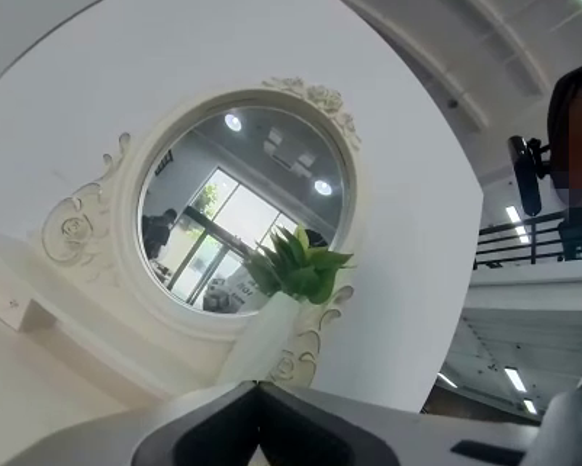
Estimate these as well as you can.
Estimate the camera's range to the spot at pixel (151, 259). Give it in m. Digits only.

0.382

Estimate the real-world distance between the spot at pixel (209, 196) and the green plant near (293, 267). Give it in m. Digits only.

0.255

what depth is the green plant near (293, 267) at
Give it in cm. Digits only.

34.0

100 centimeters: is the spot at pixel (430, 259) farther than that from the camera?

no

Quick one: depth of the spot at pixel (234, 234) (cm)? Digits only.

46.0

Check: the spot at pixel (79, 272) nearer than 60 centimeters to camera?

yes

